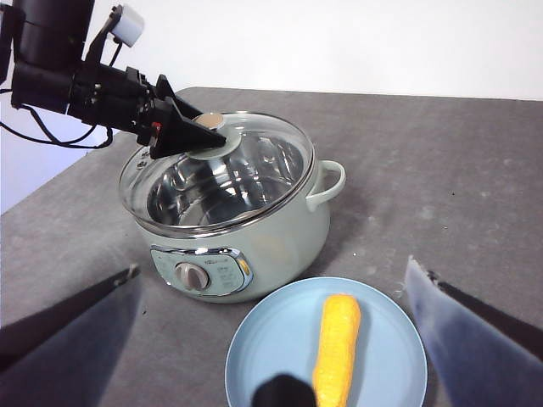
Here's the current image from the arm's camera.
**Question:** In tool terms, how much left/right and up/down until the tool tip points at the corn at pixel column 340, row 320?
**Answer:** 0.065 m right and 0.186 m down, roughly.

**Question:** How far forward along the gripper's axis does the plate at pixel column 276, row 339 sit relative to the gripper's fingertips?
**Answer:** Close to 0.229 m.

**Question:** What's the remaining forward stroke to the corn?
**Answer:** 0.211 m along the approach axis.

**Question:** For the fingers to point straight at the plate, how much horizontal and vertical travel is needed?
**Answer:** Shift it 0.002 m left and 0.226 m down.

